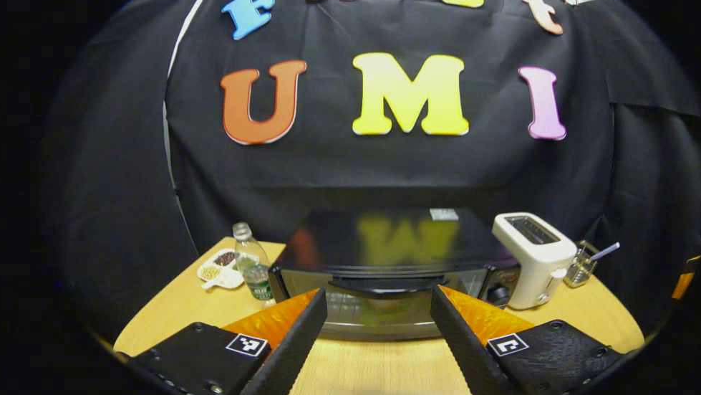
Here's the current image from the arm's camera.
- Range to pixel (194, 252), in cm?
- 73.9cm from the camera.
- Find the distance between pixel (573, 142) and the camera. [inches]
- Around 18.7in.
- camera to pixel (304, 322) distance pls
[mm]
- Depth: 102mm.
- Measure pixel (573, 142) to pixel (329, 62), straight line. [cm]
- About 86.8cm.
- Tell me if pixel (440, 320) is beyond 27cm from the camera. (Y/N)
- N
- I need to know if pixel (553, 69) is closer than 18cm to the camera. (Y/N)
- N
